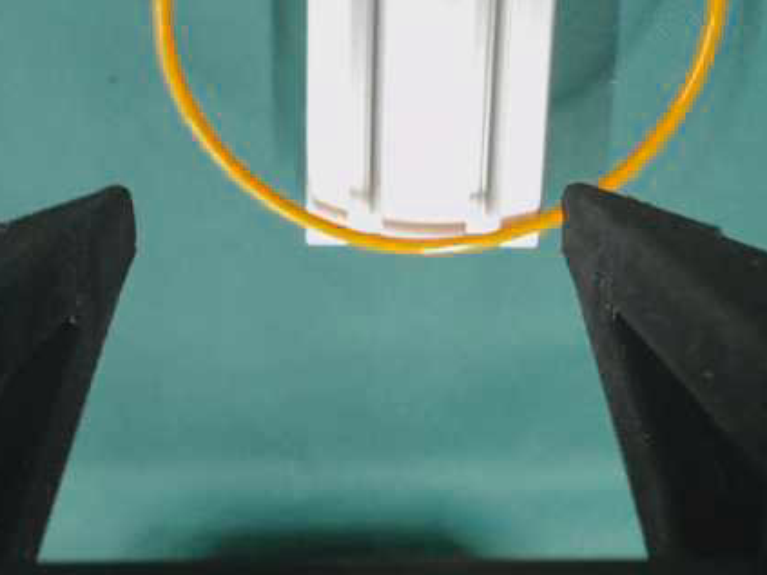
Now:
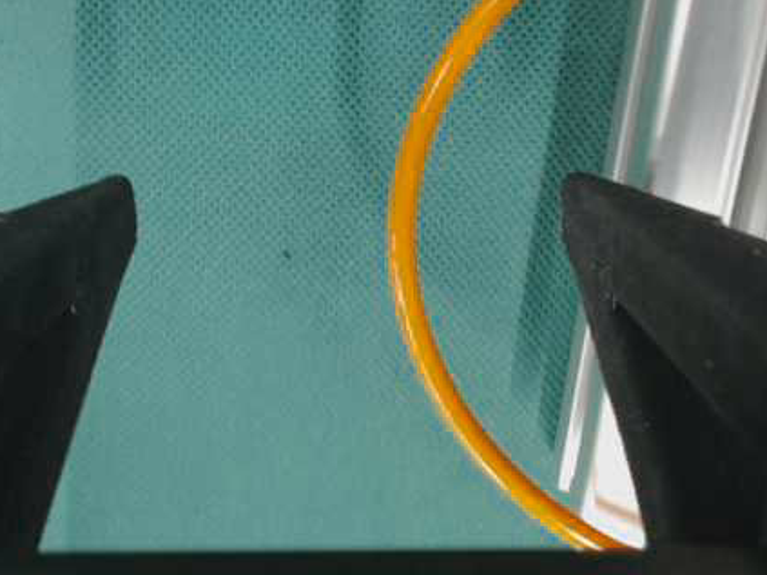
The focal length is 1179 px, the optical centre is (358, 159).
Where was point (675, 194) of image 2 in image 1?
out of view
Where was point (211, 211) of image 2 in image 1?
[58, 53]
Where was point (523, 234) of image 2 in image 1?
[264, 48]
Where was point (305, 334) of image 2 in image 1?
[133, 136]
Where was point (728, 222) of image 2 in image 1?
[364, 6]
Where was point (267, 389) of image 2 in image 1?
[114, 180]
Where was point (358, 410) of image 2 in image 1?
[176, 187]
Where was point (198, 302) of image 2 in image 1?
[58, 120]
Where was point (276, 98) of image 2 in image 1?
out of view
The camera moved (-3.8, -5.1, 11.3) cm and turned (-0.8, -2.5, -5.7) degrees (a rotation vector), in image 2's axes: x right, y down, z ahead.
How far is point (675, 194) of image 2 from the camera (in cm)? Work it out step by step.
In image 1: out of view, so can't triangulate
Depth by eye ≈ 17.9 cm
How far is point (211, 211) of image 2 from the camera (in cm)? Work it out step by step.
In image 1: (58, 53)
Lens distortion: small
With the camera's turn undone = (58, 53) rotated by (0.8, 2.5, 5.7) degrees = (124, 11)
Disparity in y = 11 - 211 = -200 px
Pixels from centre = 11 - 159 = -148 px
Depth = (focal length × move down - pixels from centre × move ahead) / disparity = (1179 × (-5.1) - (-148) × 11.3) / (-200) = (-6012.9 - (-1672.4)) / (-200) = -4340.5 / (-200) = 21.7 cm
